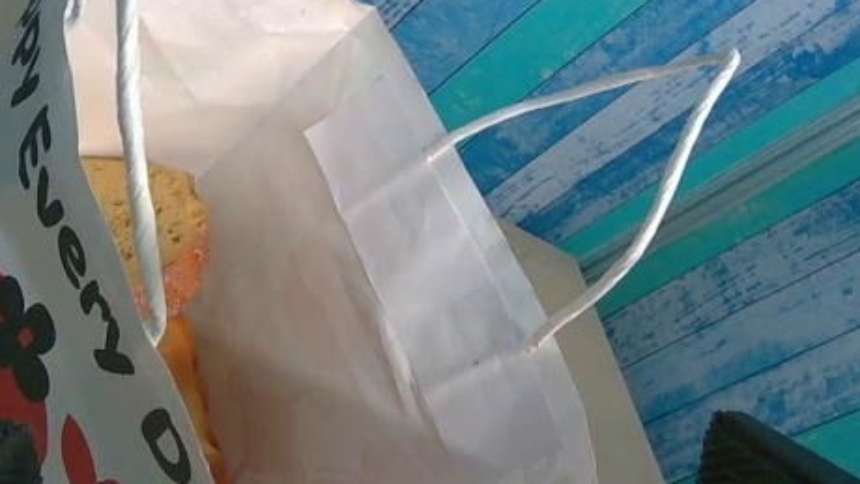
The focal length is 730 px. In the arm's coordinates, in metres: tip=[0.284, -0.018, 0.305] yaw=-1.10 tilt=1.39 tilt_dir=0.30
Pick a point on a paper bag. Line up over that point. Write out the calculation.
Paper bag: pixel (406, 451)
Where the gripper would land: below the picture
Offset right in the picture ≈ 0.117 m
Offset up in the picture ≈ 0.091 m
Picture right, in the arm's axes = (cos(yaw), sin(yaw)) = (cos(-1.10), sin(-1.10)) = (0.454, -0.891)
Picture up, in the arm's axes = (-sin(yaw), cos(yaw)) = (0.891, 0.454)
Move = offset right · picture right + offset up · picture up = 0.117 · (0.454, -0.891) + 0.091 · (0.891, 0.454) = (0.134, -0.063) m
New position = tip + move = (0.284, -0.018) + (0.134, -0.063) = (0.418, -0.081) m
Distance to move = √(0.134² + (-0.063)²) = 0.148 m
Already lined up (within 0.02 m)? 0.148 ≥ 0.02, so no
